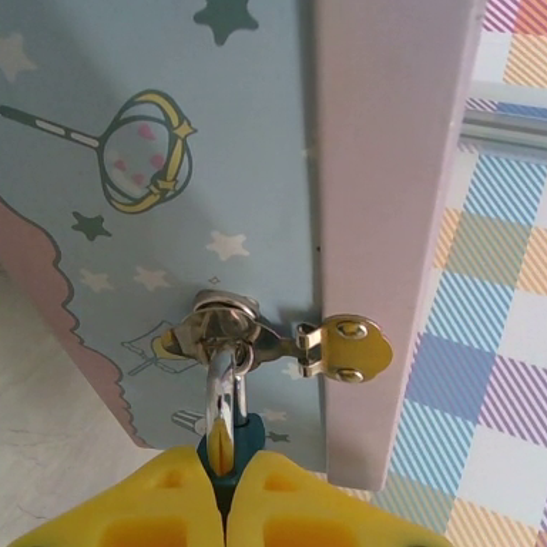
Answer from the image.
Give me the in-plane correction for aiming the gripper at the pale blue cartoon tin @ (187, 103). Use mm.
Left 5 millimeters and up 60 millimeters.
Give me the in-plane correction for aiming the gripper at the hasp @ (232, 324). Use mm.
Right 1 millimeter and up 19 millimeters.
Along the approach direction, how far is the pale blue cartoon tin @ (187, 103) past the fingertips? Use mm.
About 9 millimeters.
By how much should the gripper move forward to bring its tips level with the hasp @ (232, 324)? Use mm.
About 21 millimeters.
